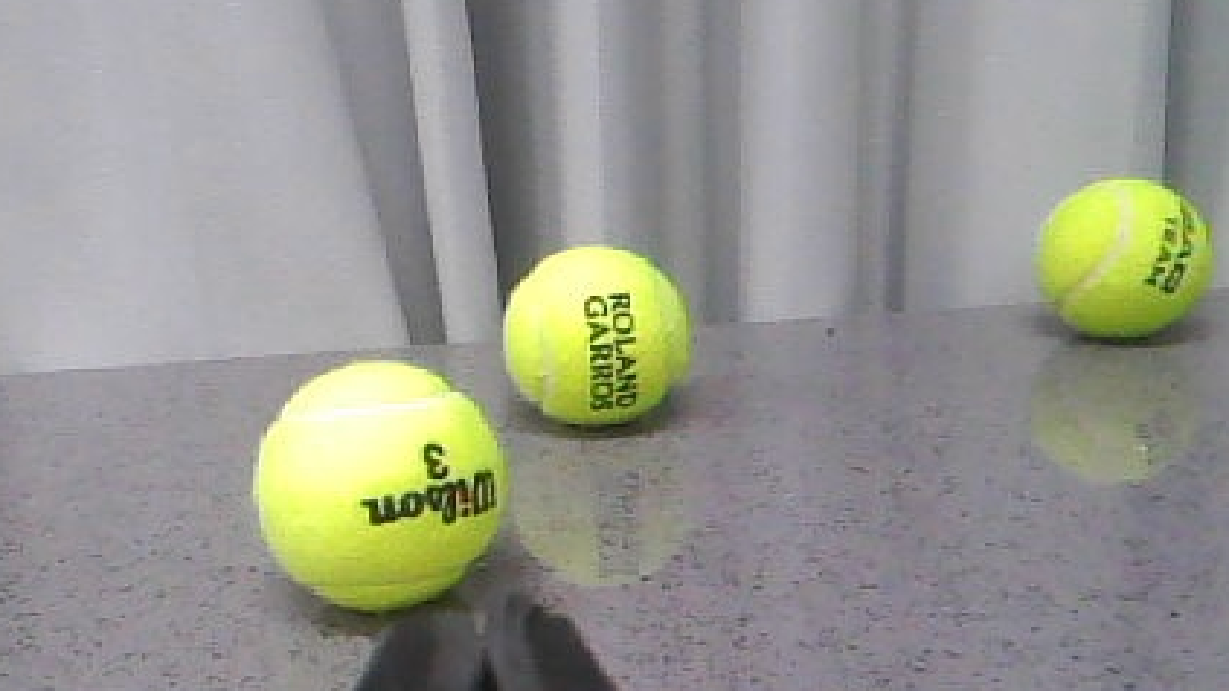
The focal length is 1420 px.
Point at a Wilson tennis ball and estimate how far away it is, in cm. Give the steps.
Position in the image: (379, 465)
Edge pixels: (289, 573), (465, 396)
Span in pixels = √((465 − 289)² + (573 − 396)²) = 250 px
Actual span ≈ 6.6 cm
Distance = focal length × actual span / span in pixels = 1420 × 6.6 / 250 = 37.5 cm
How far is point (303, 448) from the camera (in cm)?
36.9
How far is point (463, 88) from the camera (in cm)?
63.7
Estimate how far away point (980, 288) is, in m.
0.672
